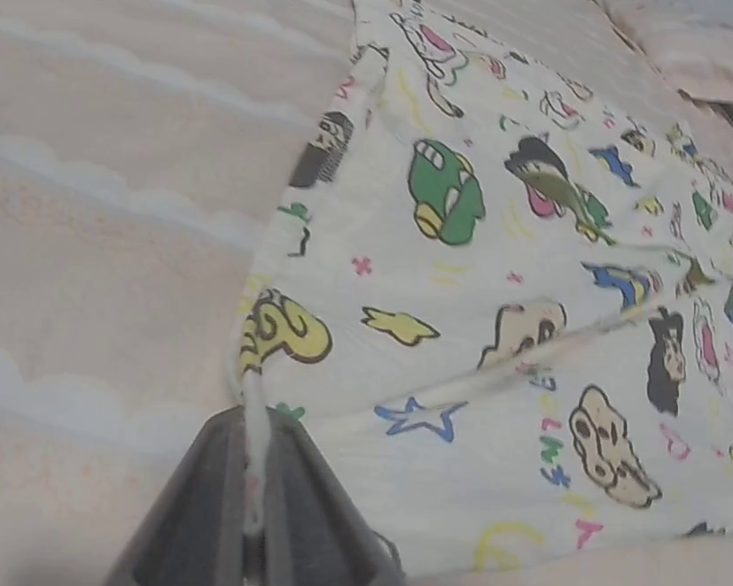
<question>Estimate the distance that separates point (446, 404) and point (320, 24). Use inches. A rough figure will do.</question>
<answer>10 inches</answer>
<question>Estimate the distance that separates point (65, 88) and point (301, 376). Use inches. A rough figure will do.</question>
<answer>6 inches</answer>
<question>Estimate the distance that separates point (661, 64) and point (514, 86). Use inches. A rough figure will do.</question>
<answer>25 inches</answer>
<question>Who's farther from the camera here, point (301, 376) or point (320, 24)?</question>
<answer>point (320, 24)</answer>
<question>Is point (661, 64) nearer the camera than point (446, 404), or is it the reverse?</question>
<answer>point (446, 404)</answer>
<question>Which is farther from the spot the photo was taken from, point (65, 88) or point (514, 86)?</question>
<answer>point (514, 86)</answer>
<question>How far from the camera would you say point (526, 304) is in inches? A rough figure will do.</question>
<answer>7 inches</answer>
